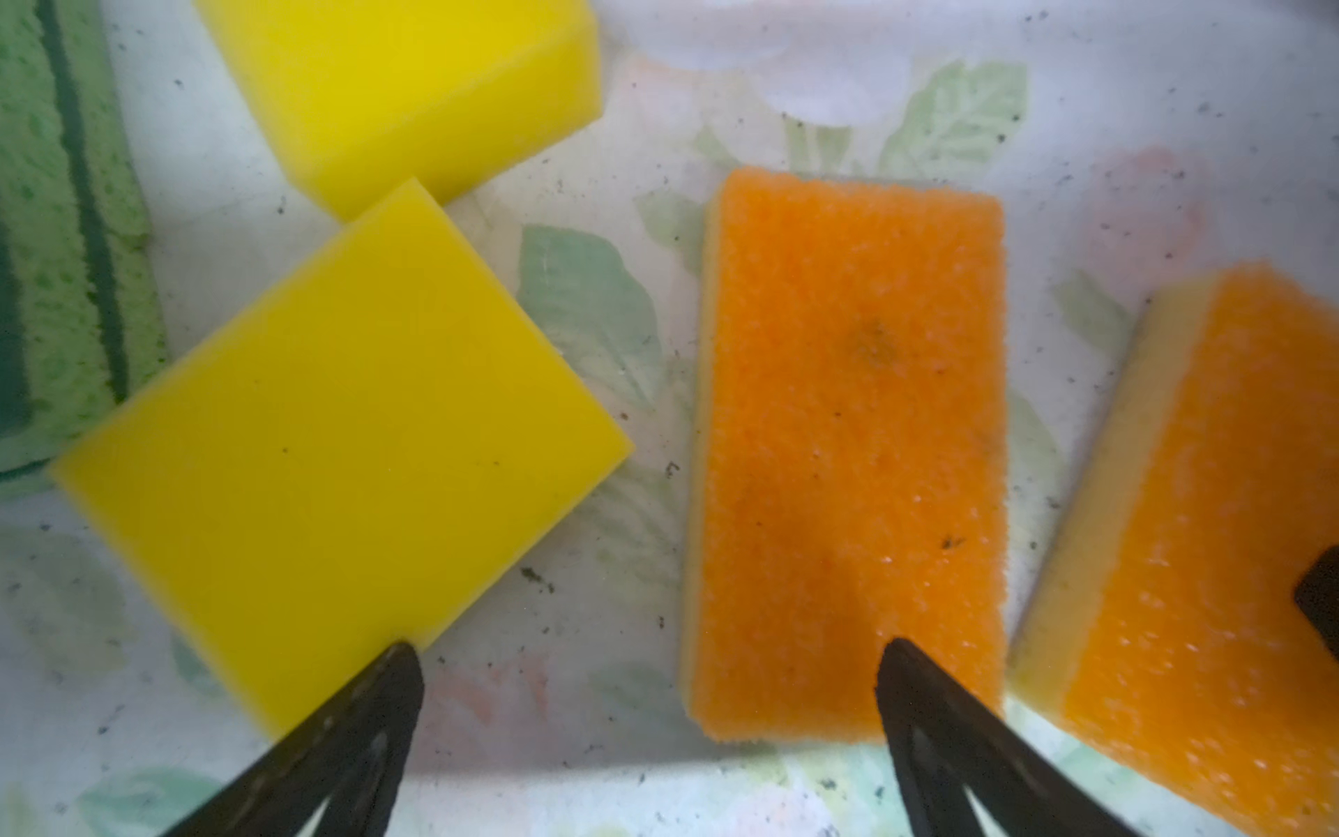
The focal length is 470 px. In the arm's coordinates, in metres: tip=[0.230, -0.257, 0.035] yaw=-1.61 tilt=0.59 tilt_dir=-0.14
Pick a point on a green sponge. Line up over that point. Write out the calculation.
Green sponge: at (104, 323)
Where the gripper would land: (642, 633)
Offset right in the picture ≈ -0.113 m
Offset up in the picture ≈ 0.067 m
Picture right, in the arm's axes = (cos(yaw), sin(yaw)) = (cos(-1.61), sin(-1.61)) = (-0.039, -0.999)
Picture up, in the arm's axes = (-sin(yaw), cos(yaw)) = (0.999, -0.039)
Move = offset right * picture right + offset up * picture up = -0.113 * (-0.039, -0.999) + 0.067 * (0.999, -0.039) = (0.071, 0.110) m
Goal = tip + move = (0.230, -0.257) + (0.071, 0.110) = (0.301, -0.147) m
Distance to move = sqrt(0.071^2 + 0.110^2) = 0.131 m
Lined up already (within 0.02 m)? 0.131 >= 0.02, so no
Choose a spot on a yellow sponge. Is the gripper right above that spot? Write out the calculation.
Yellow sponge: at (328, 478)
Where the gripper would land: (642, 633)
Offset right in the picture ≈ -0.063 m
Offset up in the picture ≈ 0.038 m
Picture right, in the arm's axes = (cos(yaw), sin(yaw)) = (cos(-1.61), sin(-1.61)) = (-0.039, -0.999)
Picture up, in the arm's axes = (-sin(yaw), cos(yaw)) = (0.999, -0.039)
Move = offset right * picture right + offset up * picture up = -0.063 * (-0.039, -0.999) + 0.038 * (0.999, -0.039) = (0.040, 0.061) m
Goal = tip + move = (0.230, -0.257) + (0.040, 0.061) = (0.270, -0.196) m
Distance to move = sqrt(0.040^2 + 0.061^2) = 0.073 m
Lined up (within 0.02 m)? 0.073 >= 0.02, so no
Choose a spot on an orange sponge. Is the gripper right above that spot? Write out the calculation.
Orange sponge: at (1169, 655)
Where the gripper would land: (642, 633)
Offset right in the picture ≈ 0.118 m
Offset up in the picture ≈ -0.001 m
Picture right, in the arm's axes = (cos(yaw), sin(yaw)) = (cos(-1.61), sin(-1.61)) = (-0.039, -0.999)
Picture up, in the arm's axes = (-sin(yaw), cos(yaw)) = (0.999, -0.039)
Move = offset right * picture right + offset up * picture up = 0.118 * (-0.039, -0.999) + (-0.001) * (0.999, -0.039) = (-0.006, -0.118) m
Goal = tip + move = (0.230, -0.257) + (-0.006, -0.118) = (0.224, -0.375) m
Distance to move = sqrt((-0.006)^2 + (-0.118)^2) = 0.118 m
Lined up (within 0.02 m)? 0.118 >= 0.02, so no
